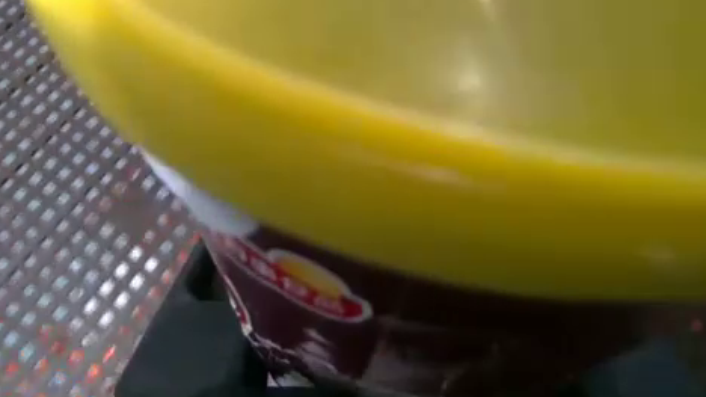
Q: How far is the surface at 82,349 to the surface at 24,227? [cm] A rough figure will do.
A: The surface at 82,349 and the surface at 24,227 are 8 cm apart.
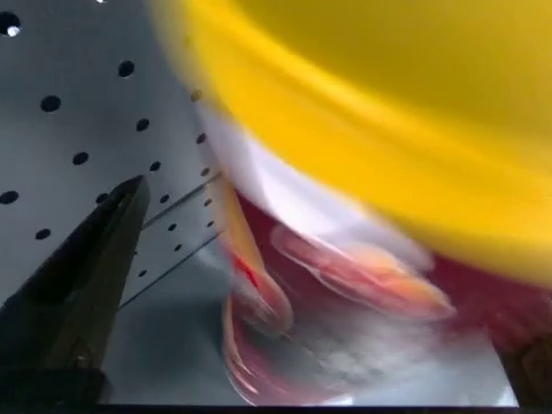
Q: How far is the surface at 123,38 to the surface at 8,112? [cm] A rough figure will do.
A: The surface at 123,38 and the surface at 8,112 are 4 cm apart.
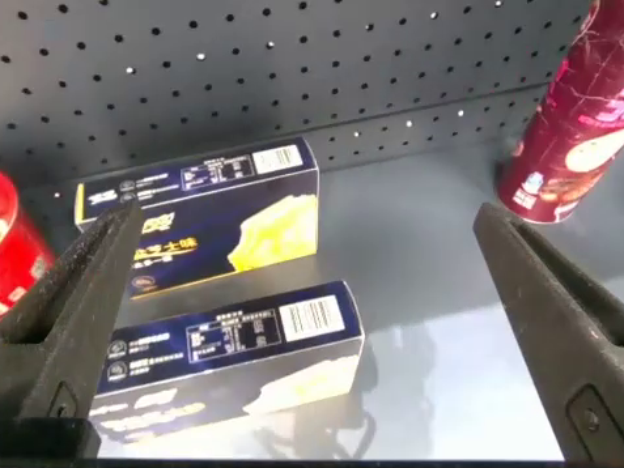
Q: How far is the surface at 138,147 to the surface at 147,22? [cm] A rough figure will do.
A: The surface at 138,147 and the surface at 147,22 are 11 cm apart.
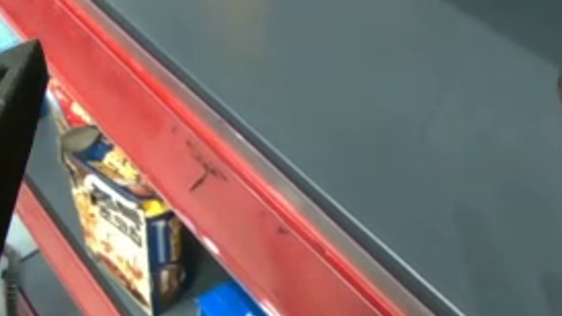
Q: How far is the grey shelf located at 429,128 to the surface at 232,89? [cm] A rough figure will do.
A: The grey shelf located at 429,128 and the surface at 232,89 are 9 cm apart.
